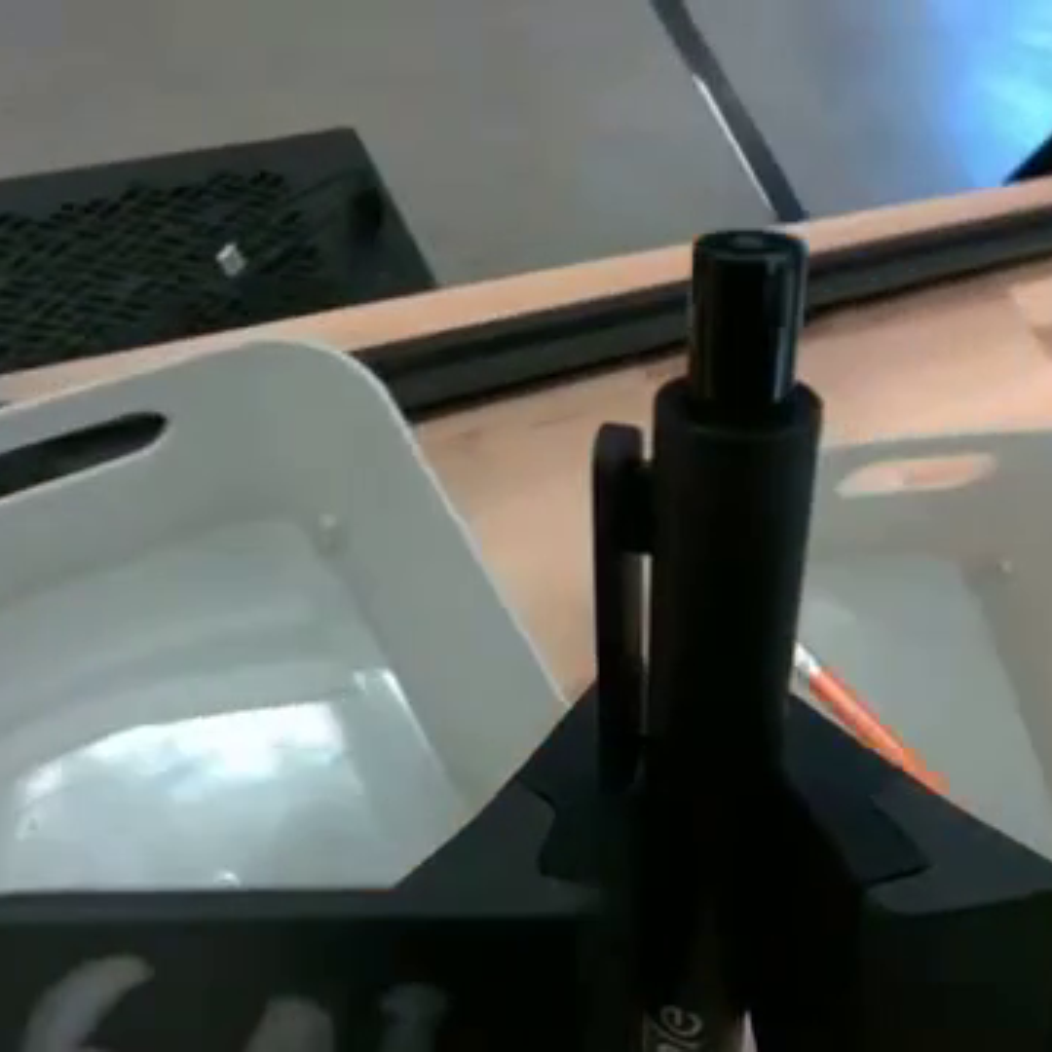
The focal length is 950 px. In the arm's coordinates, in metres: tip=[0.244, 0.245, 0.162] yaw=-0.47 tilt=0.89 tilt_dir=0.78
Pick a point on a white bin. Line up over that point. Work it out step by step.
White bin: at (162, 676)
Going straight down, the gripper lands at: (402, 886)
Gap right in the picture ~ -0.067 m
Gap up in the picture ~ 0.049 m
Picture right, in the arm's axes = (cos(yaw), sin(yaw)) = (cos(-0.47), sin(-0.47)) = (0.892, -0.453)
Picture up, in the arm's axes = (-sin(yaw), cos(yaw)) = (0.453, 0.892)
Move = gap right * picture right + gap up * picture up = -0.067 * (0.892, -0.453) + 0.049 * (0.453, 0.892) = (-0.038, 0.074) m
New position = tip + move = (0.244, 0.245) + (-0.038, 0.074) = (0.206, 0.319) m
Length of the move = sqrt((-0.038)**2 + 0.074**2) = 0.083 m
Already lined up (within 0.02 m)? 0.083 >= 0.02, so no
